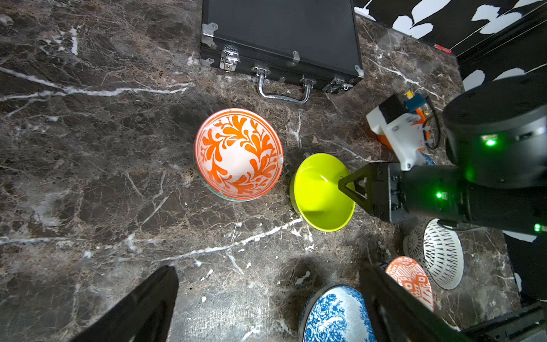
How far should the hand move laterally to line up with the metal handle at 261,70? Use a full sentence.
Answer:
The TCP must translate sideways to align with the metal handle at 261,70, by 1.3 cm to the left.
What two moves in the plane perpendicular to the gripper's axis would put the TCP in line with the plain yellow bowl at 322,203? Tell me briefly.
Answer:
You'd move 9.2 cm to the right and 11.5 cm down.
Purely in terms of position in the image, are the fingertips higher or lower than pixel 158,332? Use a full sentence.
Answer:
In the image, the fingertips appear higher than pixel 158,332.
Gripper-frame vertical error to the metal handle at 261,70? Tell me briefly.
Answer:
You'd move 7.6 cm up.
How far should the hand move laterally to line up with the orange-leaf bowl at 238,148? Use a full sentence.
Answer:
The TCP must translate sideways to align with the orange-leaf bowl at 238,148, by 4.5 cm to the left.
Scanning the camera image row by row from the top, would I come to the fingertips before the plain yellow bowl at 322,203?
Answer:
No.
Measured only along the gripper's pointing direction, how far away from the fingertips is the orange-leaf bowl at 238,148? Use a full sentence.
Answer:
In the gripper's forward direction, the gap from the tips to the orange-leaf bowl at 238,148 measures 20.4 cm.
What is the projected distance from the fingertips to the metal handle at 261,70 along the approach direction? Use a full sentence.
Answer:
In the gripper's forward direction, the gap from the tips to the metal handle at 261,70 measures 30.1 cm.
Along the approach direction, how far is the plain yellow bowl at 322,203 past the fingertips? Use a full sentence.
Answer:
The gripper's remaining advance to be level with the plain yellow bowl at 322,203 is 20.5 cm.
